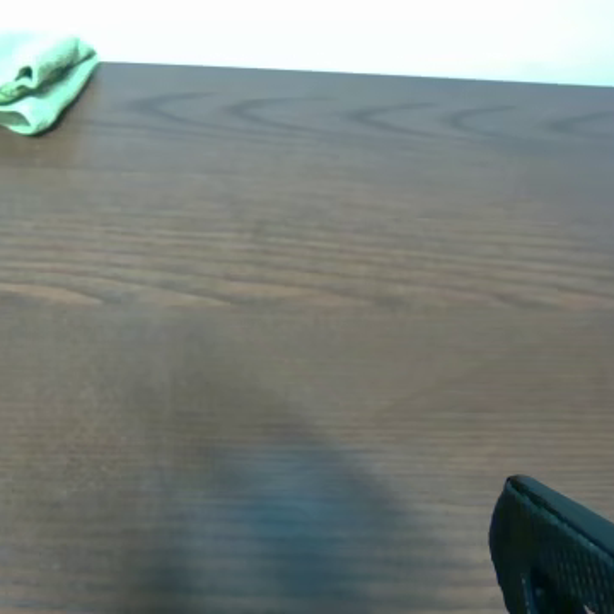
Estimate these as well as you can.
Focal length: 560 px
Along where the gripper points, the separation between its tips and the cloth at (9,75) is 0.393 m.
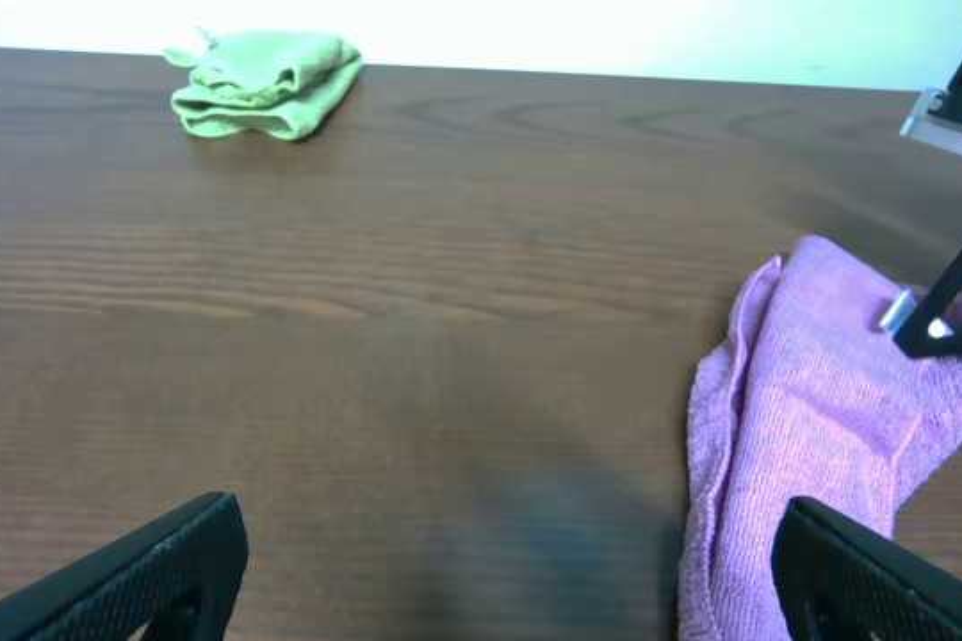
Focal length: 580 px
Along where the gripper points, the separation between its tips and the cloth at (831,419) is 0.144 m.
